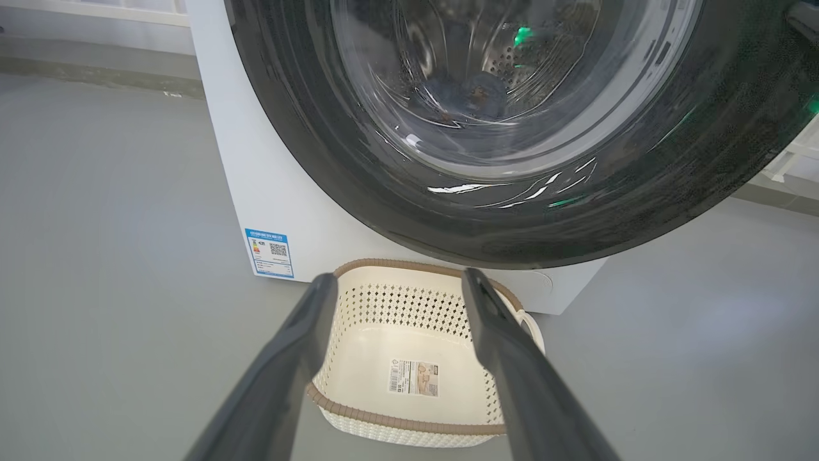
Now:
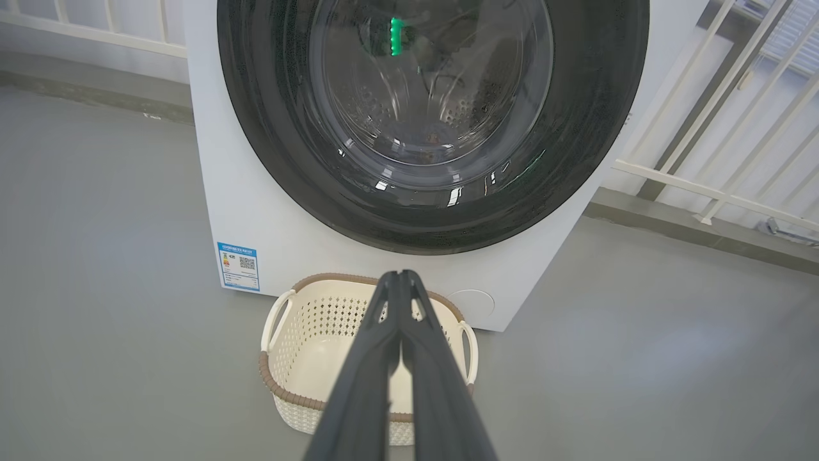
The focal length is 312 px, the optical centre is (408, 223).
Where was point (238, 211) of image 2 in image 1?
[265, 196]
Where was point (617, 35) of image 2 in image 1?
out of view
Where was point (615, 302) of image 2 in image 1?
[678, 276]
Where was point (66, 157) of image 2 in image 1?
[92, 143]
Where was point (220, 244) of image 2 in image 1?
[248, 231]
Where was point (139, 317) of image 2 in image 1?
[176, 308]
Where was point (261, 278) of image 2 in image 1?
[294, 265]
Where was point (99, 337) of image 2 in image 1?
[138, 331]
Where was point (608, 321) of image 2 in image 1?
[671, 298]
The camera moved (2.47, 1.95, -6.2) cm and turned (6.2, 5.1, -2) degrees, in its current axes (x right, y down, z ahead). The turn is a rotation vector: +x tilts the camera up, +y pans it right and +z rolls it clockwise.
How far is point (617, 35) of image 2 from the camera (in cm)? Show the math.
Match in image 1: out of view, so can't triangulate
Estimated depth: about 31.5 cm
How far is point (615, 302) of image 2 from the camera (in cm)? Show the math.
Match in image 1: (678, 276)
Lens distortion: too large to triangulate
Estimated depth: about 87.6 cm
